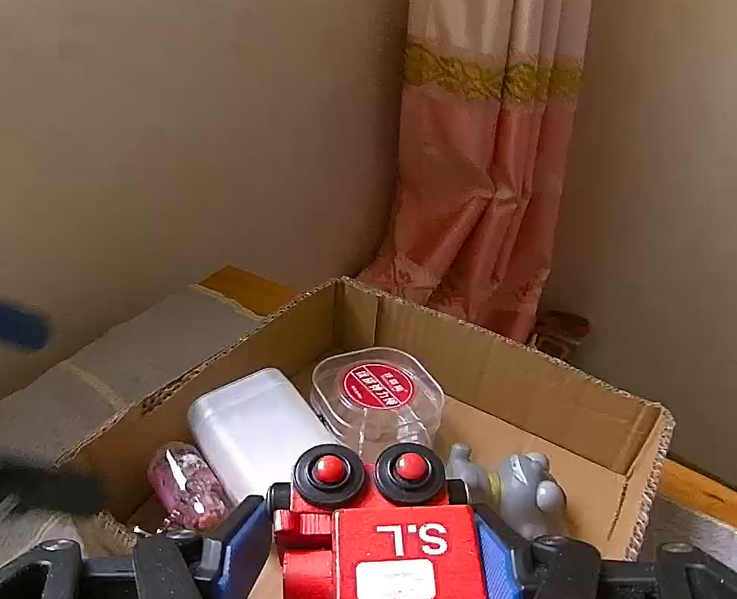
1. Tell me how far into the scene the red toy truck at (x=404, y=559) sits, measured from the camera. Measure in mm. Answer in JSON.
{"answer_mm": 105}
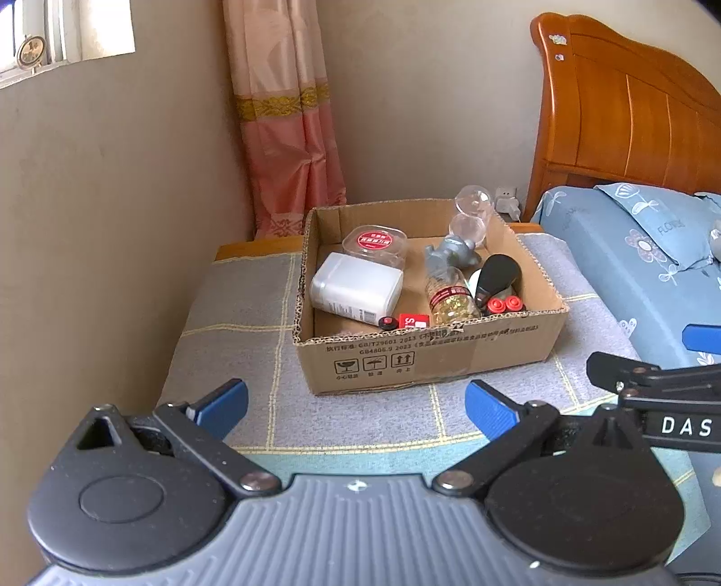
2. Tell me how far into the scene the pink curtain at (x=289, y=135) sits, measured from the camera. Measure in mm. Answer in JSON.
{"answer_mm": 697}
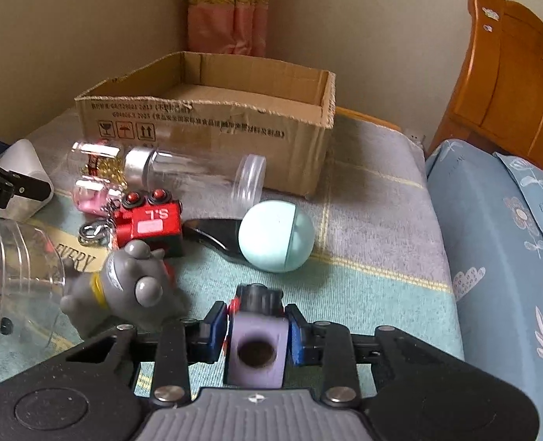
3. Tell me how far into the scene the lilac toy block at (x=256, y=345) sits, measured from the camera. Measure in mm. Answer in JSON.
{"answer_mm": 110}
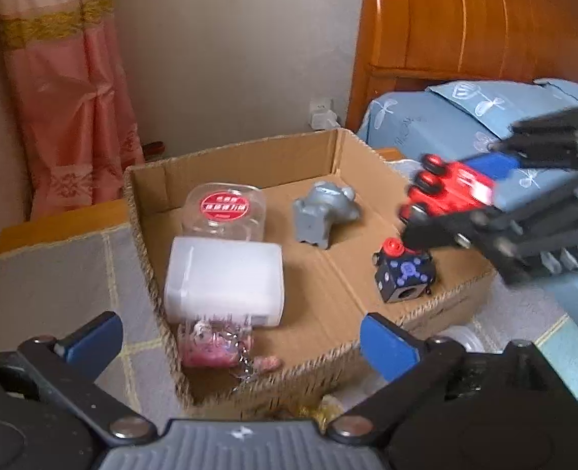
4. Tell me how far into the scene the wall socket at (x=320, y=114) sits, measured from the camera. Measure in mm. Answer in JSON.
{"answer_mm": 1202}
